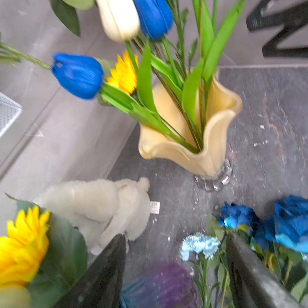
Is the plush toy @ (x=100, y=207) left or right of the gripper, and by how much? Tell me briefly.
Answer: Roughly 12 cm to the left for the plush toy @ (x=100, y=207).
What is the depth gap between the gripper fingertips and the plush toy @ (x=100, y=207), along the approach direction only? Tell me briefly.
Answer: Approx. 14 cm.
